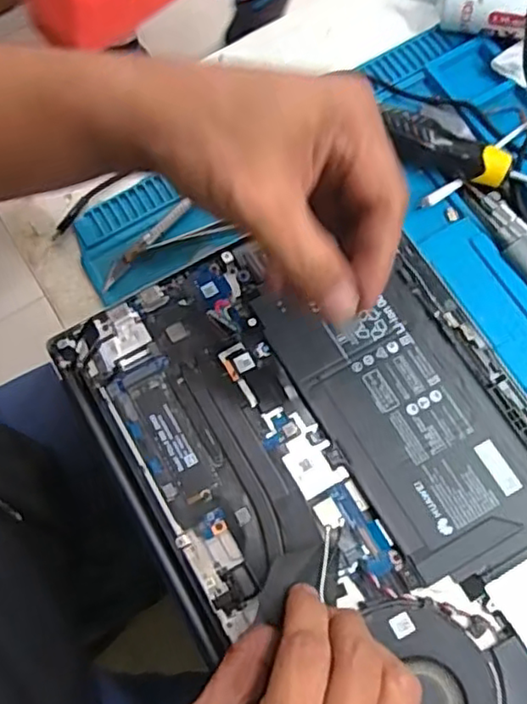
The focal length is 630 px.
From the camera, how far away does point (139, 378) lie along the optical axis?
367 mm

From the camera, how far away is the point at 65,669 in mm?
416

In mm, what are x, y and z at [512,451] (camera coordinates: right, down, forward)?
(135, 57, 356)

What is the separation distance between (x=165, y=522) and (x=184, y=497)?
1.7cm

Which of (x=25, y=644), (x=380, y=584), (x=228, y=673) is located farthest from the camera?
(x=25, y=644)

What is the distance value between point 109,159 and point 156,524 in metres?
0.193

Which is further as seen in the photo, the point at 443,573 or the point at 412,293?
the point at 412,293

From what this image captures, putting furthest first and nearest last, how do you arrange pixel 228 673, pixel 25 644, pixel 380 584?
pixel 25 644 → pixel 380 584 → pixel 228 673

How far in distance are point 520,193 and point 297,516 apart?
0.829 feet

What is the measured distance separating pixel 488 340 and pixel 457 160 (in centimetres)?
11.6

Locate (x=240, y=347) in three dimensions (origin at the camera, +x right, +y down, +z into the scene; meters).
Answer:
(-0.015, 0.000, 0.375)

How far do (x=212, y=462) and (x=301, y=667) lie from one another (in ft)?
0.424

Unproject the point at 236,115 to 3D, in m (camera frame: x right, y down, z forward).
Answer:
(-0.012, -0.093, 0.260)

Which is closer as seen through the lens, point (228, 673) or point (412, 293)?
point (228, 673)

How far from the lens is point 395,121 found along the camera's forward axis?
0.407 m

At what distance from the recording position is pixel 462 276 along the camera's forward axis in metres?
0.406

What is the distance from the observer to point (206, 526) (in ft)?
1.118

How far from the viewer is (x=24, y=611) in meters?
0.389

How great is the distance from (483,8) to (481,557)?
0.348 m

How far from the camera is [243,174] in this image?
0.261 metres

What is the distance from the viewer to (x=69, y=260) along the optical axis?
41.4cm

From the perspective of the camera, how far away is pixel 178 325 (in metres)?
0.378
